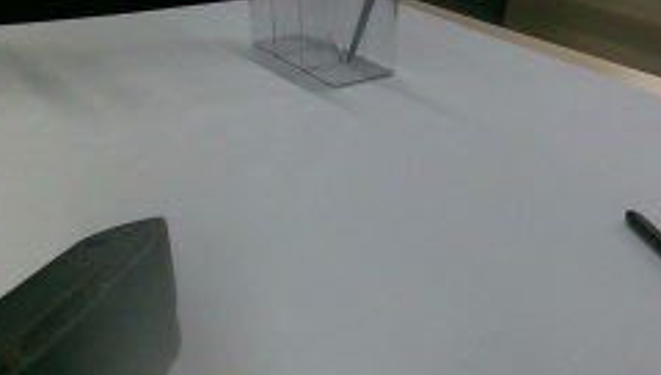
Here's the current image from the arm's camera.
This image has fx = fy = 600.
Looking at point x=483, y=238 and point x=442, y=108, the one further back is point x=442, y=108.
Checking point x=406, y=31 against point x=375, y=122, the farther from the camera turns out to be point x=406, y=31.
The estimated depth of point x=4, y=161 from the camera is 34.4 cm.
